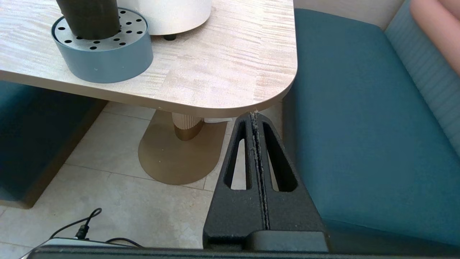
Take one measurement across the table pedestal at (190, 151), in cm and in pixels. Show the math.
Real size ≈ 39.3 cm
Edge pixels: (139, 142), (218, 156)
Size in pixels = √((218 − 139)² + (156 − 142)²) = 80 px
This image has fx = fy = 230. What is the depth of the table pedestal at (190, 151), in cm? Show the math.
Depth = focal length × real size / size in pixels = 230 × 39.3 / 80 = 113.0 cm
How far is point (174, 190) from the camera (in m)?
1.000
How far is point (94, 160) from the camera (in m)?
1.058
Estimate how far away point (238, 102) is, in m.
0.312
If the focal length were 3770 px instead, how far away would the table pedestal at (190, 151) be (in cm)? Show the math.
Depth = focal length × real size / size in pixels = 3770 × 39.3 / 80 = 1852.0 cm
